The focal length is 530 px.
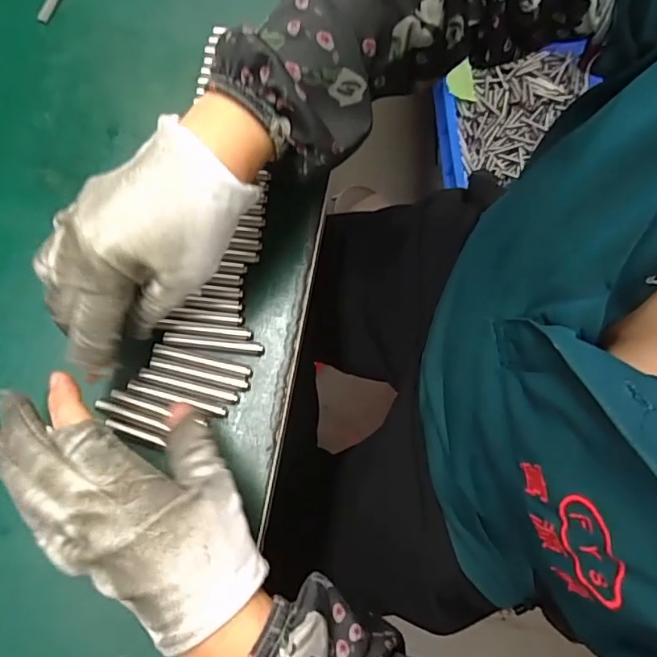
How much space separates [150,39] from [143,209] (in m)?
0.219

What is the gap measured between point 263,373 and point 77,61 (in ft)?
0.831

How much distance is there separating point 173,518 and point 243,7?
370 mm

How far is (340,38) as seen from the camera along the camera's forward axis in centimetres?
23.9

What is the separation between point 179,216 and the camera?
0.238m

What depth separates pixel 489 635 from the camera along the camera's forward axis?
47.5cm

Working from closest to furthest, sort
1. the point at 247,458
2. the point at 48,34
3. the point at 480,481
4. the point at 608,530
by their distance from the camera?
the point at 608,530 → the point at 247,458 → the point at 480,481 → the point at 48,34

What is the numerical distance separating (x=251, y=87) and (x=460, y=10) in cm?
11.2

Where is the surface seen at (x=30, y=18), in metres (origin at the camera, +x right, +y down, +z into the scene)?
(-0.208, -0.217, 0.372)

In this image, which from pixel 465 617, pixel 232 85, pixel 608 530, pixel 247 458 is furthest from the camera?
pixel 465 617

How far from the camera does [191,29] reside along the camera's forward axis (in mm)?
386

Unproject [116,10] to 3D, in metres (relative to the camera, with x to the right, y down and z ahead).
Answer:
(-0.152, -0.227, 0.380)

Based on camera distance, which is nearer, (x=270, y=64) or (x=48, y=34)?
(x=270, y=64)

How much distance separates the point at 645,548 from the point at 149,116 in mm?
374

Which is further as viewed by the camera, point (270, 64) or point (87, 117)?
point (87, 117)

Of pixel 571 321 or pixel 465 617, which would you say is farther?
pixel 465 617

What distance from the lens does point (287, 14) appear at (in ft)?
0.791

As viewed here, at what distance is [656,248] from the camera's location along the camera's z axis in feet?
0.603

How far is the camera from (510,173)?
1.064 m

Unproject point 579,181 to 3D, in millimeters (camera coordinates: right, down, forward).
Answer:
(114, -67, 242)

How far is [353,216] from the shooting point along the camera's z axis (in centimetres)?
45.6

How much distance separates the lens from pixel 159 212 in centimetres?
23.6

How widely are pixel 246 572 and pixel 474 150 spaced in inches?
38.26
